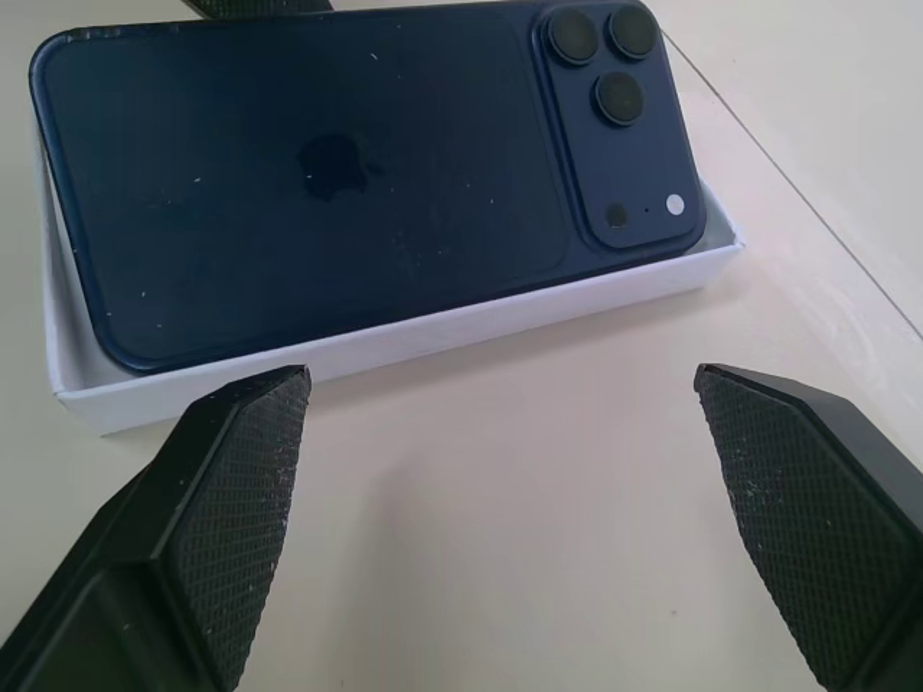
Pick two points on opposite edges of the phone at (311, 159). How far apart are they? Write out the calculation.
Actual span ≈ 16.0 cm
Endpoints: (62, 212), (673, 83)
Span in pixels = √((673 - 62)² + (212 - 83)²) = 624 px
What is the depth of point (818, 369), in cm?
18.0
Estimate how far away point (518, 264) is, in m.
0.144
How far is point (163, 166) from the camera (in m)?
0.123
